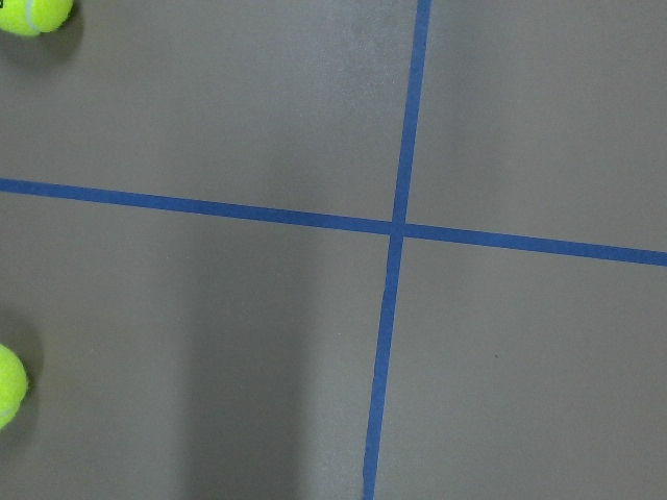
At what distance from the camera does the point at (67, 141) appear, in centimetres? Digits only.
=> 36.7
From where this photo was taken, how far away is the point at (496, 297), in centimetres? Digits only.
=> 35.6
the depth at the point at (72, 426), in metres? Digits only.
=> 0.362
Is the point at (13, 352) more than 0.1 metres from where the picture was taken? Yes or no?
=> yes
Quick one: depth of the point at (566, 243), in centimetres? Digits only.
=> 35.5
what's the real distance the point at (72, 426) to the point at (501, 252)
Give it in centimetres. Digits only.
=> 34.8
